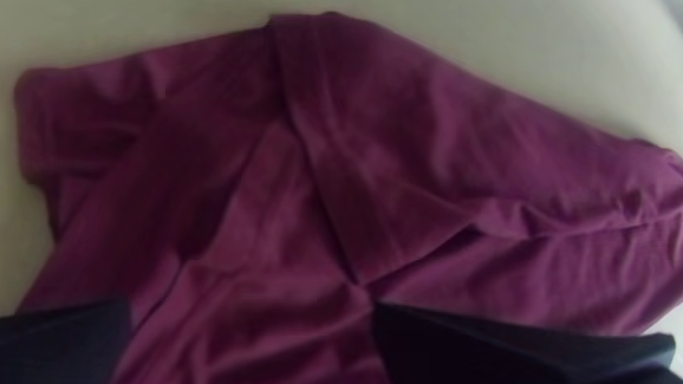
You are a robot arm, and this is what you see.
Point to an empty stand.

can't see any empty stand

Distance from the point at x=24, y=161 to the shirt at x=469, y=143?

25.5 cm

